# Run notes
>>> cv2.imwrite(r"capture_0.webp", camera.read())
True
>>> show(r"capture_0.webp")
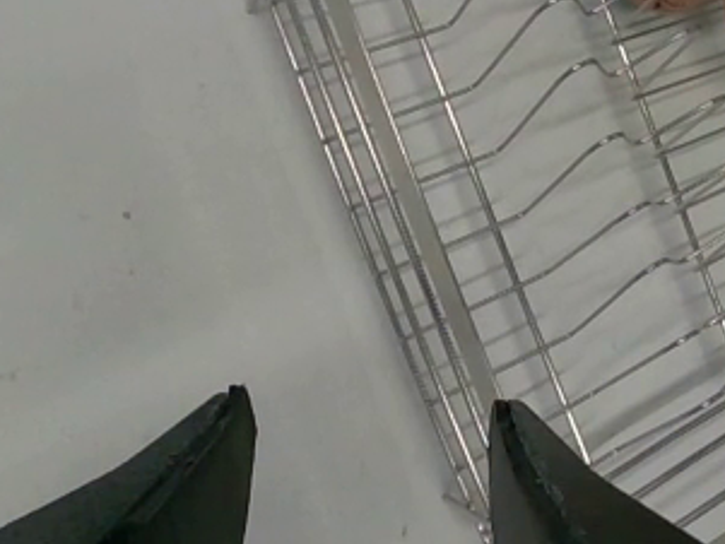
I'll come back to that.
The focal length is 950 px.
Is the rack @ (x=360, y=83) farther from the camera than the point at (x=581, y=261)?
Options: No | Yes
No
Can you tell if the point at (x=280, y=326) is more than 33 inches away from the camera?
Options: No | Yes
No
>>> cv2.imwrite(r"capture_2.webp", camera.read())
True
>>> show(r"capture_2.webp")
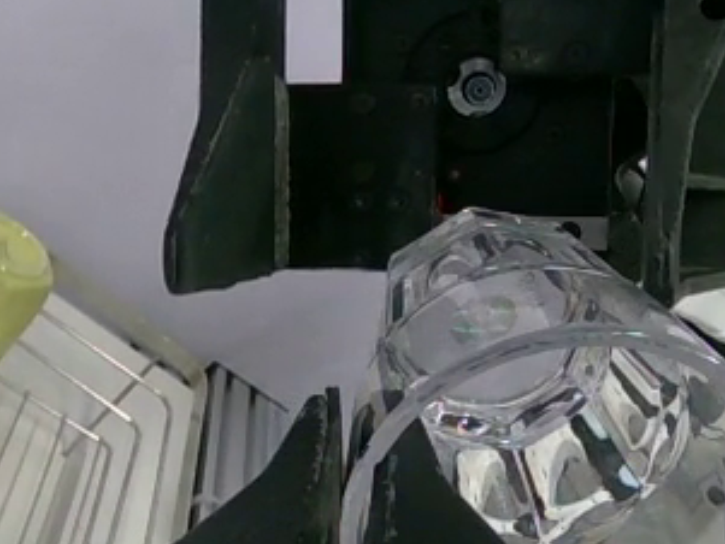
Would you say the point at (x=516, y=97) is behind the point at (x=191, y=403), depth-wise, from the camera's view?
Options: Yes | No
No
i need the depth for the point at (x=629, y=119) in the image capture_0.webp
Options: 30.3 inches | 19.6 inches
19.6 inches
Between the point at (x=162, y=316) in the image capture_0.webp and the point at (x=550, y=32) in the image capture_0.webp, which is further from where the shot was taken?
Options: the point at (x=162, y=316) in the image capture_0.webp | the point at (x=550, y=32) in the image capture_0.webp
the point at (x=550, y=32) in the image capture_0.webp
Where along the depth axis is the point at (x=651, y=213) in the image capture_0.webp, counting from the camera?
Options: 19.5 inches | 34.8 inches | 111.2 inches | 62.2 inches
19.5 inches
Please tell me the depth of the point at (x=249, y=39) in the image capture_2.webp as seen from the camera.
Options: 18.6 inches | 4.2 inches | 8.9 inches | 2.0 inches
8.9 inches
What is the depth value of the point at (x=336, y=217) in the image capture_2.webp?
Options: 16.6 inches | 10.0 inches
10.0 inches
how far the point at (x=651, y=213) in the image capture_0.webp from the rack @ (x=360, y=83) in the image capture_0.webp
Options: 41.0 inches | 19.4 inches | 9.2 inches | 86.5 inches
9.2 inches
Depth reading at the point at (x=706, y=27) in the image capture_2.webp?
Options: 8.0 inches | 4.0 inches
8.0 inches
